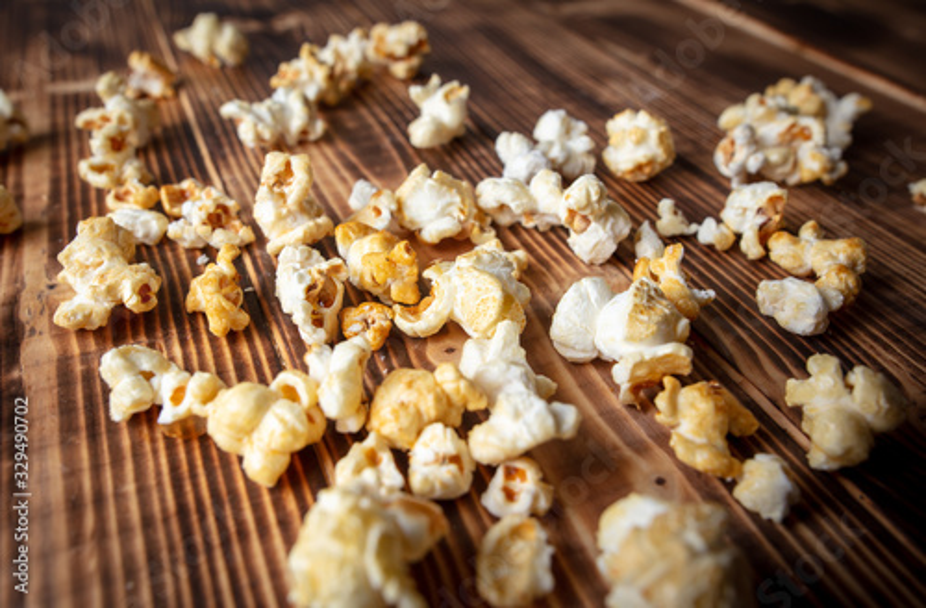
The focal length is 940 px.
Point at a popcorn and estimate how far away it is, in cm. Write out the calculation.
Position in the image: (788, 134)
Opposite edges: (713, 154), (869, 108)
Size in the image = sqrt((869 - 713)^2 + (154 - 108)^2) = 163 px
True size: about 5.5 cm
Depth = focal length * true size / size in the image = 940 * 5.5 / 163 = 31.7 cm
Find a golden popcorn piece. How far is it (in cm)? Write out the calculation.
Position in the image: (843, 410)
Opposite edges: (793, 379), (878, 432)
Size in the image = sqrt((878 - 793)^2 + (432 - 379)^2) = 100 px
True size: about 2.4 cm
Depth = focal length * true size / size in the image = 940 * 2.4 / 100 = 22.6 cm
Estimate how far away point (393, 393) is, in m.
0.226
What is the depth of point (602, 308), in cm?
25.0
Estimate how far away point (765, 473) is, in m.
0.219
